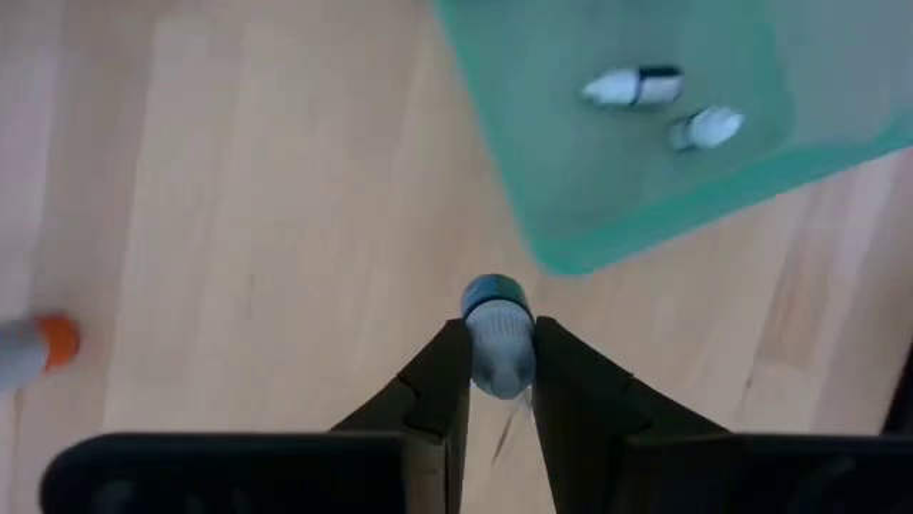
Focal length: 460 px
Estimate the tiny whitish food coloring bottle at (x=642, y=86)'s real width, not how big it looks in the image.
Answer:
19 millimetres.
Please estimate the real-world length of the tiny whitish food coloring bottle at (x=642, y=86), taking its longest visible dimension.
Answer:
52 millimetres.
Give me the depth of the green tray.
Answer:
252 millimetres.
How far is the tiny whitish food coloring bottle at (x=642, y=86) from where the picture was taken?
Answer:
243 millimetres.
